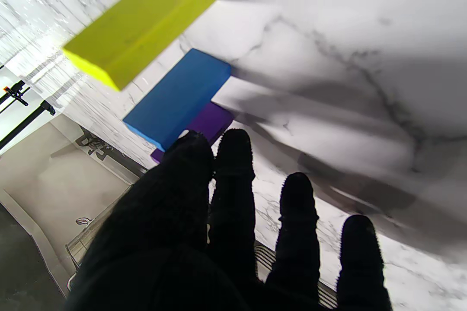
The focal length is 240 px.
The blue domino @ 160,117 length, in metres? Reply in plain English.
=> About 0.043 metres.
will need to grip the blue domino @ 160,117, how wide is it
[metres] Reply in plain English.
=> 0.021 metres wide.
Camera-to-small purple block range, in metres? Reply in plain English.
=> It's roughly 0.127 metres from the lens.
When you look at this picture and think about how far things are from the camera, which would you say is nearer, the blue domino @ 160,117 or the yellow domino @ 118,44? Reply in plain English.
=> Closer: the yellow domino
